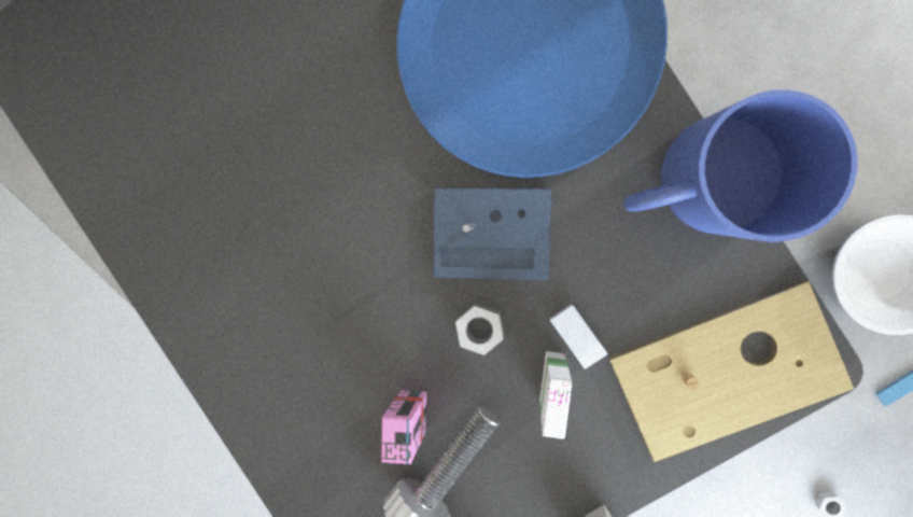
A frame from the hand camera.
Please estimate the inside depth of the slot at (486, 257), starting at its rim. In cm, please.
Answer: 0.4 centimeters.
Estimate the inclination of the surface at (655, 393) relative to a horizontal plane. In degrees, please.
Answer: 0°.
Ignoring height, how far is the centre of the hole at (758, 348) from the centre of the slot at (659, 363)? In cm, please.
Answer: 7.0 centimeters.
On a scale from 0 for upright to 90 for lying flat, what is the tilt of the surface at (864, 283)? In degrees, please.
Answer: 90°.
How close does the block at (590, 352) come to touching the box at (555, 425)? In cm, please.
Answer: 0.7 centimeters.
